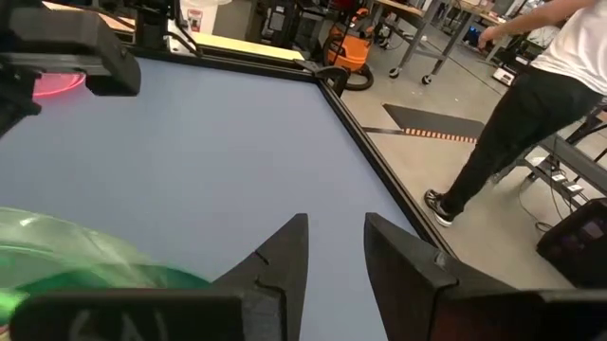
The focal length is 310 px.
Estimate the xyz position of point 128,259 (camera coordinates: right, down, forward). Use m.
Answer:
(-0.164, 0.082, 0.282)

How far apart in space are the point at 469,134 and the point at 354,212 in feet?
9.261

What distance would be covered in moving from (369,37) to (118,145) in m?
2.916

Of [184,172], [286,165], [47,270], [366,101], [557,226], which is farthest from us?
[366,101]

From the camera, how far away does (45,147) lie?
1.145ft

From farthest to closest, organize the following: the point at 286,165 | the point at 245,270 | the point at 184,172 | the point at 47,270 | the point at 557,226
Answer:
the point at 557,226 → the point at 286,165 → the point at 184,172 → the point at 47,270 → the point at 245,270

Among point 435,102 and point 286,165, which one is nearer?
point 286,165

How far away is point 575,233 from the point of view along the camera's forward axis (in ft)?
6.160

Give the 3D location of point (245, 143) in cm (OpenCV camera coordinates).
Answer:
(-9.3, -4.3, 47.8)

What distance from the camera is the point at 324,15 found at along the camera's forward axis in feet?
8.721

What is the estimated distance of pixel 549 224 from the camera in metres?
2.247

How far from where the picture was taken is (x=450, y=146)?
2.525 meters

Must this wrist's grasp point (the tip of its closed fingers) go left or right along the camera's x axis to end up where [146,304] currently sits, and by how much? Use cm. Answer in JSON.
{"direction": "left", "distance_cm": 2.9}

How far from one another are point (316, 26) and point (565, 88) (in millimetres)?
2002

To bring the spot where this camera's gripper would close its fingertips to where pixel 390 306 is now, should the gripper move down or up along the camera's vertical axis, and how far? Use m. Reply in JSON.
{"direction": "down", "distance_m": 0.017}

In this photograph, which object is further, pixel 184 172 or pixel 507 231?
pixel 507 231

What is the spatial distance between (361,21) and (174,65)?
102.45 inches

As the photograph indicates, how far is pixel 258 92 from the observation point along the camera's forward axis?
60.7cm

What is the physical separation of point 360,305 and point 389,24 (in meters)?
3.649

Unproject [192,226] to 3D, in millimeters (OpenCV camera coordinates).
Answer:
(-125, 62, 340)

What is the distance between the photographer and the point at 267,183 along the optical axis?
430mm

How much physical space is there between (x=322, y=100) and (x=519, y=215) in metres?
2.199

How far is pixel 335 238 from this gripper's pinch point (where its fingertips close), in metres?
0.298

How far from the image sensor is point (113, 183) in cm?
34.6

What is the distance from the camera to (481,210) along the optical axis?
6.833ft

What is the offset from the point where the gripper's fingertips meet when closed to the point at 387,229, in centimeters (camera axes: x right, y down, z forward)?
(1.4, -0.1, -2.0)

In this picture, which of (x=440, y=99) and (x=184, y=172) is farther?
(x=440, y=99)
